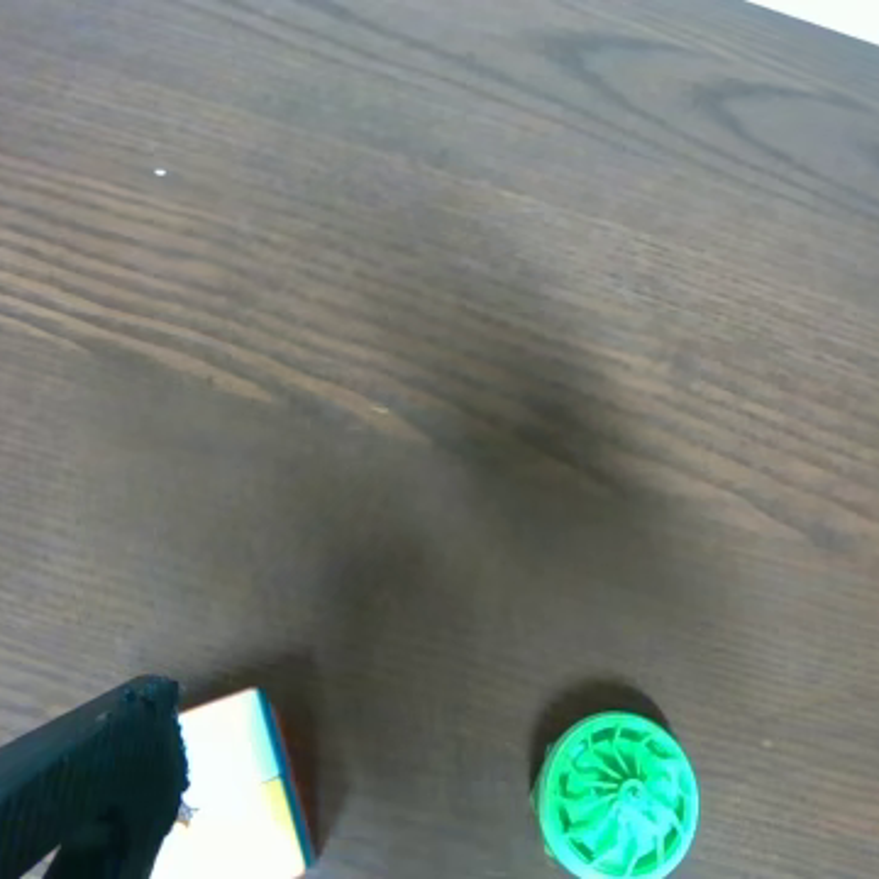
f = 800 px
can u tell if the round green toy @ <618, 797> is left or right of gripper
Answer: That's right.
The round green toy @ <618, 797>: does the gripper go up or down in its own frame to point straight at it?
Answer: It's down.
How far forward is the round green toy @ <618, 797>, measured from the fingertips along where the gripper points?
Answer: Approx. 10.4 cm.
